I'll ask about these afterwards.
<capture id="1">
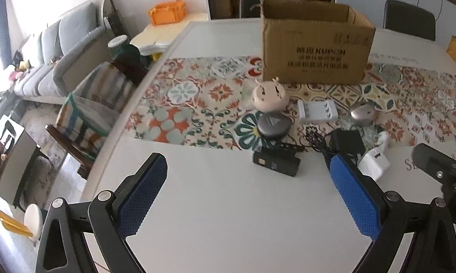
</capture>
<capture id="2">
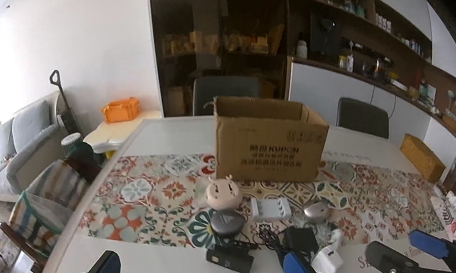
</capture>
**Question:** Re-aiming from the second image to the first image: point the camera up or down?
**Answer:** down

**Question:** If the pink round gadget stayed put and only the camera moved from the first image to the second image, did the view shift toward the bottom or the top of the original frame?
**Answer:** the top

